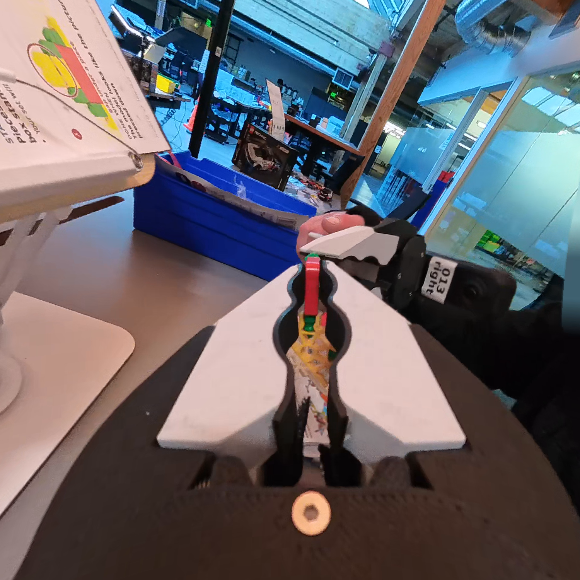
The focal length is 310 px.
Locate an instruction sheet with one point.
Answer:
(23, 67)

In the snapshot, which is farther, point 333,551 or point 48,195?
point 48,195

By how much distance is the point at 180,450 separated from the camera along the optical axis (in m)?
0.064

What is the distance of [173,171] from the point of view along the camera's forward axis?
0.455 metres

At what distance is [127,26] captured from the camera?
246.6cm

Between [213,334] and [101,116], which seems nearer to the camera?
[213,334]

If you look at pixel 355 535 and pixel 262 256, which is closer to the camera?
pixel 355 535

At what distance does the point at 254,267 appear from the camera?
1.718ft

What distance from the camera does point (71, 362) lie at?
0.920 ft

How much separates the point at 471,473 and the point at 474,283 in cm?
23.5

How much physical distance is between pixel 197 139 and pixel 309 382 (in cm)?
147.0

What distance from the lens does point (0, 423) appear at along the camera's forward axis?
224 millimetres

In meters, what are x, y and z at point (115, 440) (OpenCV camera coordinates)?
(-0.035, 0.031, 0.066)

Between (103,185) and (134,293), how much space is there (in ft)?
0.644

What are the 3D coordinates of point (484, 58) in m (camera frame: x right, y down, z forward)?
(2.769, -3.262, 4.265)

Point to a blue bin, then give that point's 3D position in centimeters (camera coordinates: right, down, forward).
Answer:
(216,219), at (-10.8, -10.6, 48.4)

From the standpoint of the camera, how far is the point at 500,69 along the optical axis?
12.413 ft

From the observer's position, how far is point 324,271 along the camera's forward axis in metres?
0.122

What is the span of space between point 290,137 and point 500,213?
257.3 centimetres
